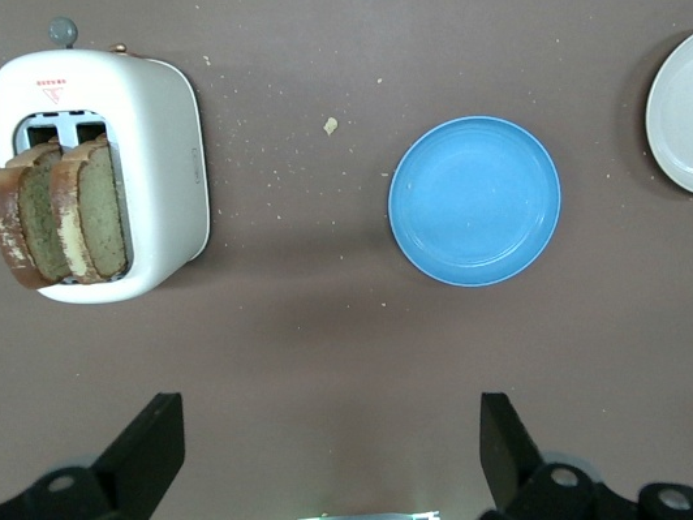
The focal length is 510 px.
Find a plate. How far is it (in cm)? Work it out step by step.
Location: (474, 188)
Endpoints: (412, 263), (536, 139)
Apparent span = sqrt((536 - 412)^2 + (263 - 139)^2) = 175 px
Actual span: about 19.9 cm
Depth = focal length * actual span / apparent span = 510 * 19.9 / 175 = 58.0 cm
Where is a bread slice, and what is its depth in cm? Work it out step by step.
Location: (17, 197)
Endpoints: (23, 152), (33, 288)
Apparent span = sqrt((33 - 23)^2 + (288 - 152)^2) = 136 px
Actual span: about 10.6 cm
Depth = focal length * actual span / apparent span = 510 * 10.6 / 136 = 39.8 cm
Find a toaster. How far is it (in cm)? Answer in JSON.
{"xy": [69, 95], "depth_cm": 41.4}
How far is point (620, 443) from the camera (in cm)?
66.7
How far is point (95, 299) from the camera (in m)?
0.45
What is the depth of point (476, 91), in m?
0.58
